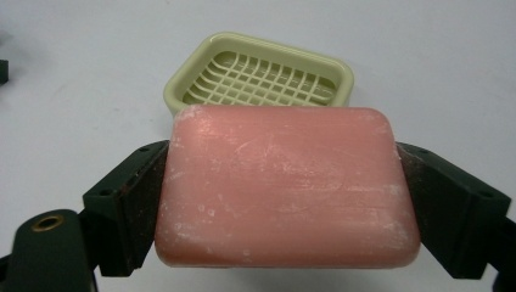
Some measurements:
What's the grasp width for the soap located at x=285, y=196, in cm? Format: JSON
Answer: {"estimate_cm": 4.9}
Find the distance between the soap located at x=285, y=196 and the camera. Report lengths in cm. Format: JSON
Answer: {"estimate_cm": 7.4}
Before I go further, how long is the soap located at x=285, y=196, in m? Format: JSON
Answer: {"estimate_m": 0.072}
